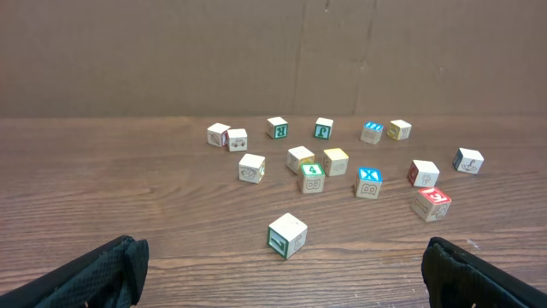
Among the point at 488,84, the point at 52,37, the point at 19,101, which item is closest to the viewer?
the point at 52,37

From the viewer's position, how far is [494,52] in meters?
0.633

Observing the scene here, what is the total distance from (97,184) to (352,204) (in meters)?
0.353

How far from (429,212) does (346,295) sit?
16.6 centimetres

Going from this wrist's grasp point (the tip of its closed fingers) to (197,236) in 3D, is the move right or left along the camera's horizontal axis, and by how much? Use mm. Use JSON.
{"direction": "left", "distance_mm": 86}

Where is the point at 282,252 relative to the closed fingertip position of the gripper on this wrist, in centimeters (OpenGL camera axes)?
(0.9, -6.9, -19.5)

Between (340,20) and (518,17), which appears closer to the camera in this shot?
(340,20)

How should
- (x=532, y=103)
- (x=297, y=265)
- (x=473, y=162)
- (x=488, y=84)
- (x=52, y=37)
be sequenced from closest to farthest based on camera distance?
(x=297, y=265), (x=473, y=162), (x=52, y=37), (x=488, y=84), (x=532, y=103)

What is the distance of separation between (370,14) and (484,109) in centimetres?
41.5

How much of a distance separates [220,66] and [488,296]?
1.884ft

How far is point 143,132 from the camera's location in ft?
1.719

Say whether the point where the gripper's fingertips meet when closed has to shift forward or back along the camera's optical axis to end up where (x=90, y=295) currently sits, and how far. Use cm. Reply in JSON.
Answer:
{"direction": "back", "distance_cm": 2.5}

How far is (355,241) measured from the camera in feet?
1.048

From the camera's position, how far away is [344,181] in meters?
0.421

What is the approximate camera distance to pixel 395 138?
55.4 cm

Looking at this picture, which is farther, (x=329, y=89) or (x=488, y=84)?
(x=488, y=84)

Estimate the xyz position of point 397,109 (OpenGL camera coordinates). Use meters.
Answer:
(0.300, 0.109, -0.673)

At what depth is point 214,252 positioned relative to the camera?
29.4 centimetres

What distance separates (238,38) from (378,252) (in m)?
0.456

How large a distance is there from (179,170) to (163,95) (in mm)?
246

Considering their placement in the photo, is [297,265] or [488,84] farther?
[488,84]

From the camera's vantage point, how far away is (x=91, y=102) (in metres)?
0.585

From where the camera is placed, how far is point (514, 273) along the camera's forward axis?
0.293 meters

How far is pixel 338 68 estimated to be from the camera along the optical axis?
601 millimetres

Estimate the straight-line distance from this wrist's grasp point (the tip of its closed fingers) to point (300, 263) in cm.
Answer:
21.0

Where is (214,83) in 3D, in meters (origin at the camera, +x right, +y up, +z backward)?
(-0.126, 0.151, -0.589)

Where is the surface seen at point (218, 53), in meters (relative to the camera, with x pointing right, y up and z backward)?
(-0.113, 0.204, -0.558)
